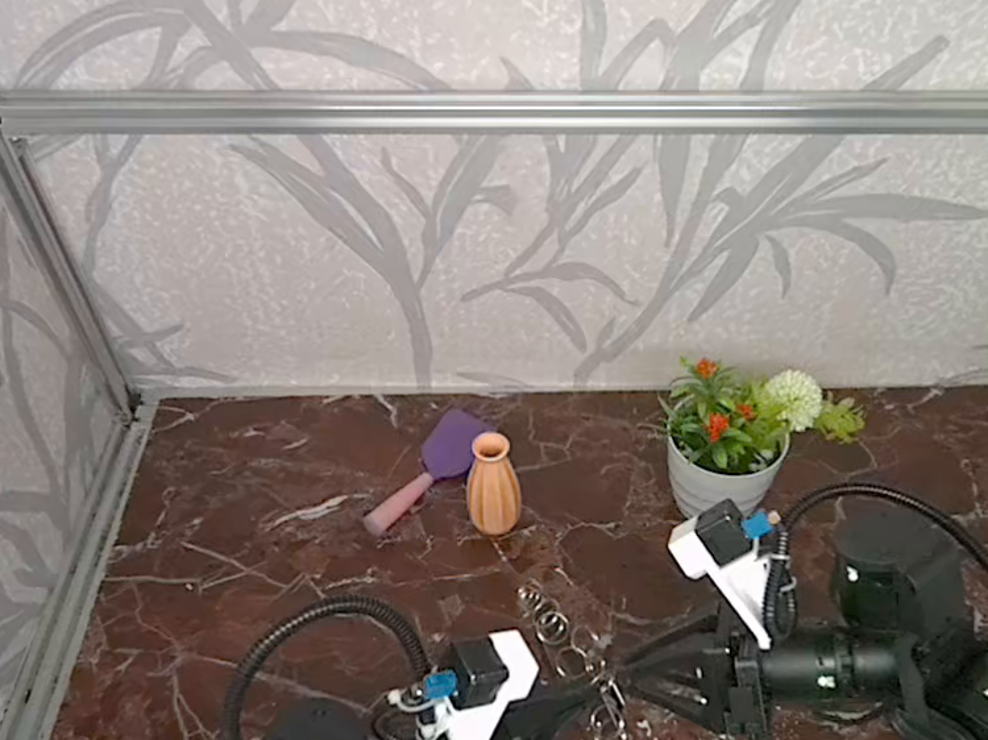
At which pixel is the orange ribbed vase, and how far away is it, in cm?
(494, 497), 103.4 cm
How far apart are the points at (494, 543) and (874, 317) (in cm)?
54.5
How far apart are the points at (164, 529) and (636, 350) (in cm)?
60.6
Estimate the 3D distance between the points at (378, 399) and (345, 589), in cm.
28.7
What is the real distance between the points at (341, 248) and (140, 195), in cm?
21.8
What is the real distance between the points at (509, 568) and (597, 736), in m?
0.421
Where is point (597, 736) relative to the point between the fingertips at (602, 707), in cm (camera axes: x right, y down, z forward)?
-0.3, 2.3, 1.5
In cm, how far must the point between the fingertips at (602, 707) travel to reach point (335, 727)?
19.2
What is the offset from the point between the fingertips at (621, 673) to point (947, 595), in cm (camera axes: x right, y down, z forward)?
17.9, -6.7, -11.4
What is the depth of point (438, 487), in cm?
114.4
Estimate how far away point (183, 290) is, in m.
1.148
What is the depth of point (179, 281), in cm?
113.7
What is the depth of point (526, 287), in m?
1.150
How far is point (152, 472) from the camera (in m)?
1.162
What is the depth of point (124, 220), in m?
1.070
